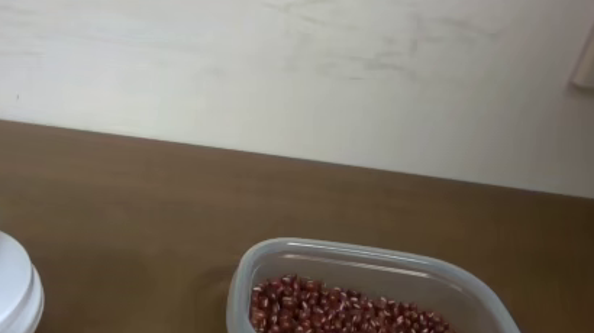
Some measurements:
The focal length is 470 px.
point column 47, row 297 distance from viewpoint: 0.321 metres
depth of point column 570, row 281: 0.478 metres
point column 267, row 285 camera depth: 0.297 metres
point column 384, row 281 camera range: 0.323 metres
camera-to-point column 155, row 236 distance: 0.419 metres
estimated depth of point column 516, row 115: 0.623 metres
